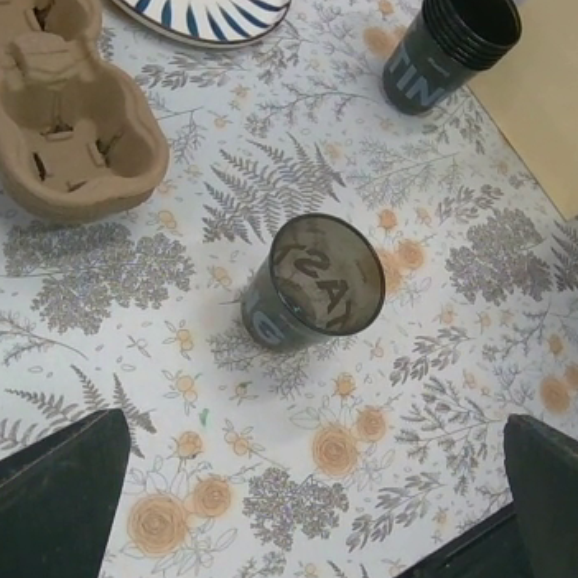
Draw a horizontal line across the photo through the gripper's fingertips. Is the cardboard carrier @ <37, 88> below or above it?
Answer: above
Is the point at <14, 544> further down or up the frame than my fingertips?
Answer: down
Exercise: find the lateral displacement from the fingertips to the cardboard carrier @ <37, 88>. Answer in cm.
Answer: left 18.4cm
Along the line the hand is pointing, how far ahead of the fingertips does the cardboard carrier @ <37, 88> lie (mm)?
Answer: 312mm
